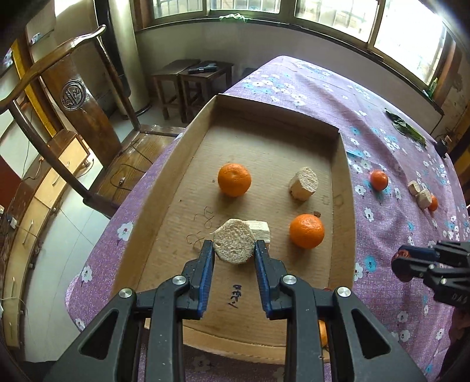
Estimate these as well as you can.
Question: If the wrist camera rolled 180 degrees about its lens axis, on which side of the pale round chunk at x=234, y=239 would the orange at x=305, y=230 appear, right or left?
Answer: left

Question: Which vertical edge of the frame is the closest one to the purple flowered cloth at x=359, y=129, right or left?
Answer: right

